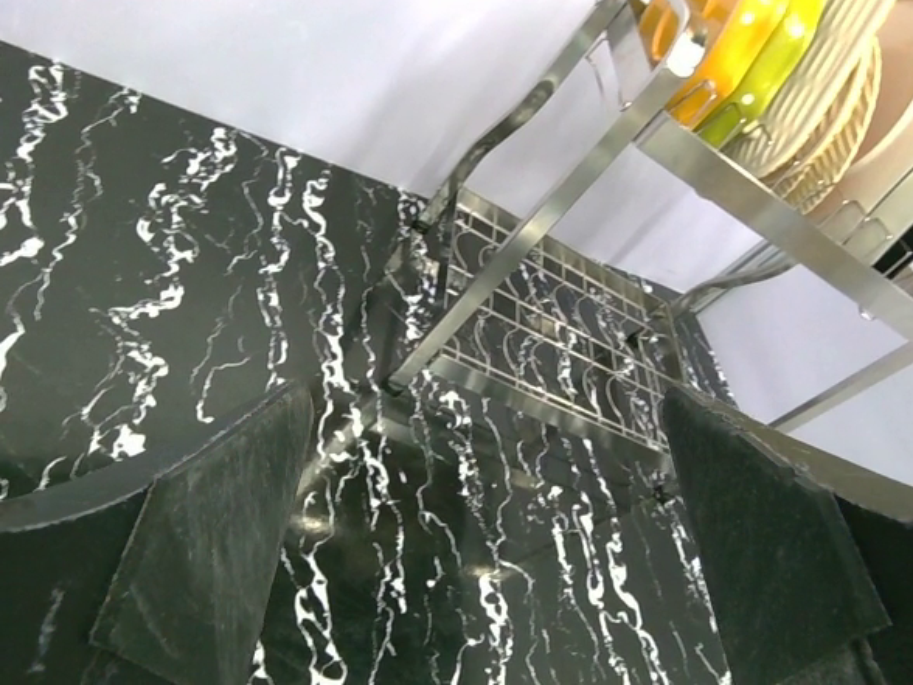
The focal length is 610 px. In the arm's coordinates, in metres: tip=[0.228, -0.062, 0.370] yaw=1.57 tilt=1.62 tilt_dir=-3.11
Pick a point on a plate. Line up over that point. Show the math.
Plate: pixel (854, 24)
Spot straight below the gripper: below the picture
Offset right in the picture ≈ 0.210 m
Offset up in the picture ≈ 0.319 m
Picture right, in the arm's axes = (cos(yaw), sin(yaw)) = (cos(1.57), sin(1.57)) = (0.001, 1.000)
Picture up, in the arm's axes = (-sin(yaw), cos(yaw)) = (-1.000, 0.001)
Move = offset right × picture right + offset up × picture up = 0.210 × (0.001, 1.000) + 0.319 × (-1.000, 0.001) = (-0.319, 0.210) m
New position = tip + move = (0.228, -0.062) + (-0.319, 0.210) = (-0.091, 0.148) m
Distance to move = √((-0.319)² + 0.210²) = 0.382 m
Lined up before moving (within 0.02 m)? 0.382 ≥ 0.02, so no
